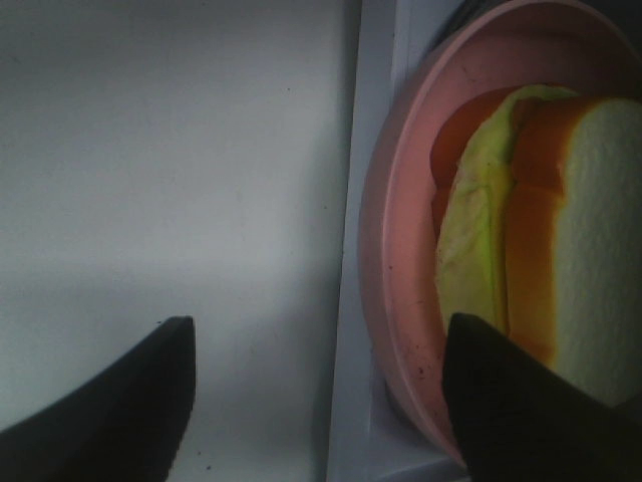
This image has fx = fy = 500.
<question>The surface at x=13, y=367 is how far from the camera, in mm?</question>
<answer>195 millimeters</answer>
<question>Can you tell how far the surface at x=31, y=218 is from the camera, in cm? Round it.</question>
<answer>20 centimeters</answer>
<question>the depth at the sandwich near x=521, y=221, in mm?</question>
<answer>212 millimeters</answer>
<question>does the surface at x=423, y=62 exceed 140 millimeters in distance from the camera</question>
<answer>Yes</answer>
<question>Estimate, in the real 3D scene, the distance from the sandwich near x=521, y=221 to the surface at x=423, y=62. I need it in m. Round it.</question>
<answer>0.08 meters</answer>
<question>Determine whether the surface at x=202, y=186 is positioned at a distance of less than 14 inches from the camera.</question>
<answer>Yes</answer>
